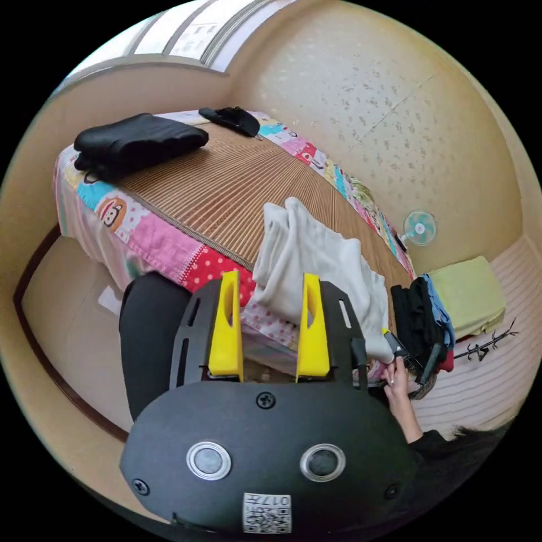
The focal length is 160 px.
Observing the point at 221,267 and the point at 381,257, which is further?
the point at 381,257

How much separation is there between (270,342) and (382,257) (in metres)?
0.881

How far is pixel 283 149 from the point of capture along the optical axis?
0.756 metres

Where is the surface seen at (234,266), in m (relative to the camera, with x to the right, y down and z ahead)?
(-0.066, -0.016, 0.265)

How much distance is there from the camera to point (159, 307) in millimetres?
208

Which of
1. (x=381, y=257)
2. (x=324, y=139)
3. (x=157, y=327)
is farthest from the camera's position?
(x=324, y=139)

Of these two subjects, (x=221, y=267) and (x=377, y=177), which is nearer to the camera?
(x=221, y=267)

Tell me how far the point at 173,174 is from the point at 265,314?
0.379 meters

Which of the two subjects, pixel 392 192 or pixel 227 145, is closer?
pixel 227 145

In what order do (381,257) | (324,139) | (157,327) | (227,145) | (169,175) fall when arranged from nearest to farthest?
(157,327), (169,175), (227,145), (381,257), (324,139)

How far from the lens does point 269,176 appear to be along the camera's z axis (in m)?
0.494

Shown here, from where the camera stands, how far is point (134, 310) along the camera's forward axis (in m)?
0.187

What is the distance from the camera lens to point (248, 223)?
328mm

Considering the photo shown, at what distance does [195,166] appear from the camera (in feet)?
1.096

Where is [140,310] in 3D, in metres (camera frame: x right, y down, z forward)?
(-0.205, 0.053, 0.191)

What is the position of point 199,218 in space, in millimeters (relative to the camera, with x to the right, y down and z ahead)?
(-142, -109, 272)

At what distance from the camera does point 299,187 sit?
0.570m

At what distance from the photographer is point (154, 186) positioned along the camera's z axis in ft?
0.804

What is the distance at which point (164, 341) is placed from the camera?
7.49 inches

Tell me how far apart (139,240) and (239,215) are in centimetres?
20.4

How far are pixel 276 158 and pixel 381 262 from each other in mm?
766

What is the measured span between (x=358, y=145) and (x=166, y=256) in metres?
1.844

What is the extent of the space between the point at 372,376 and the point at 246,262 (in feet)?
1.699
